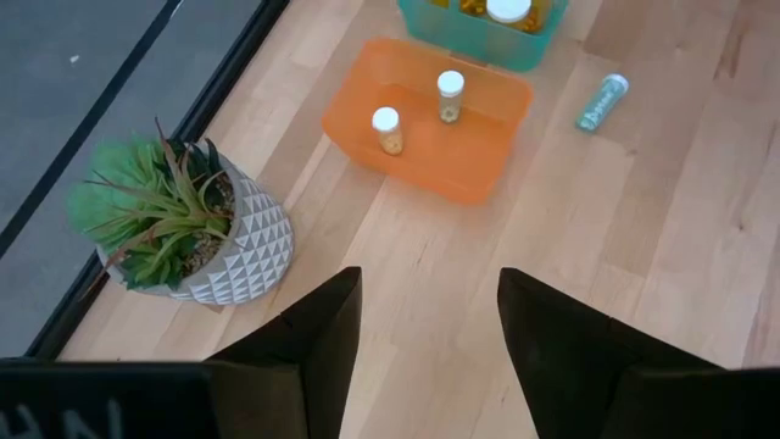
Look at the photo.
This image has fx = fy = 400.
To tow the potted plant toward the nearer side edge of the picture, do you pull it left? yes
Would an arrow drawn from the gripper pointing away from the potted plant aim to the right or left? right
If pixel rows were numbered from the bottom of the photo upward, which of the white cap at pixel (451, 81) or the potted plant would sit on a lower-numbered row? the potted plant
